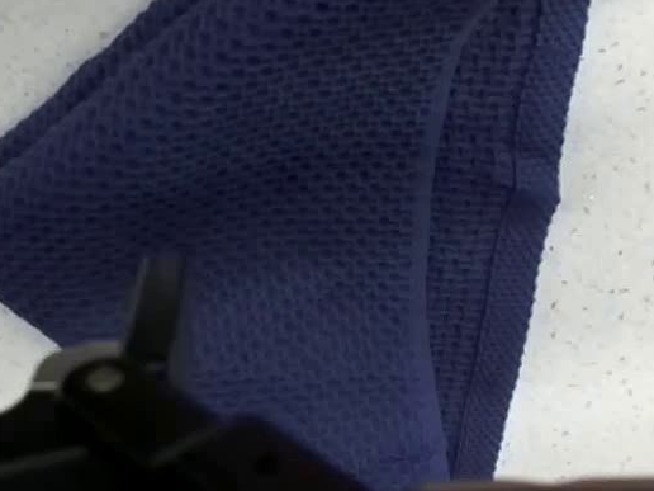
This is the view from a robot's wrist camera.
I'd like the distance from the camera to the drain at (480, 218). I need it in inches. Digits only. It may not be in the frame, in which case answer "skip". skip
